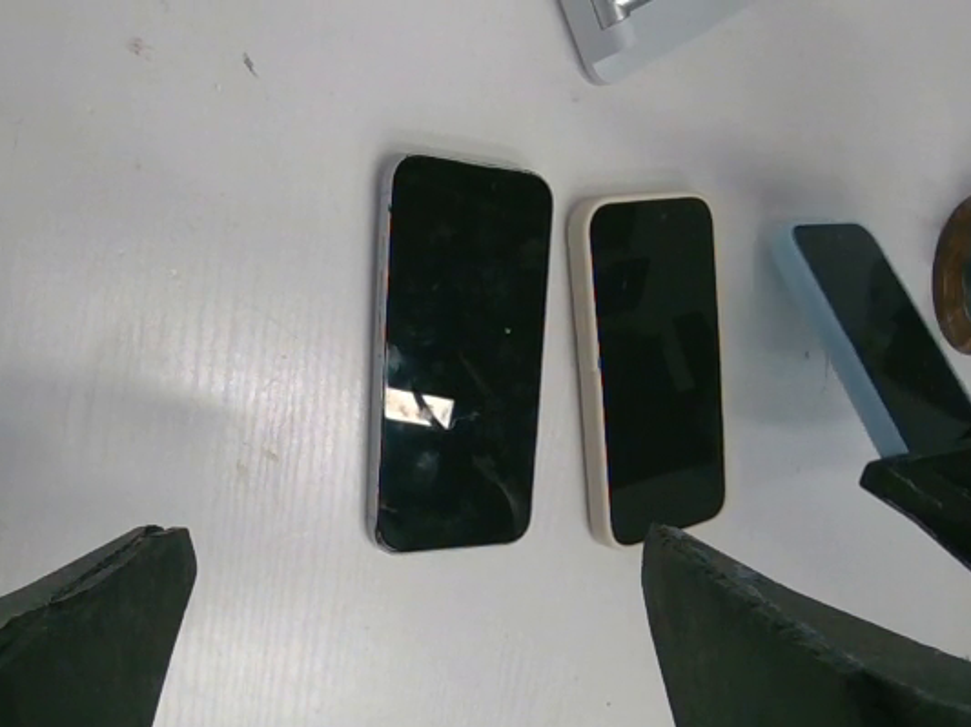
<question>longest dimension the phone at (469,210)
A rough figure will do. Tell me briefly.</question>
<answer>0.14 m or so.</answer>
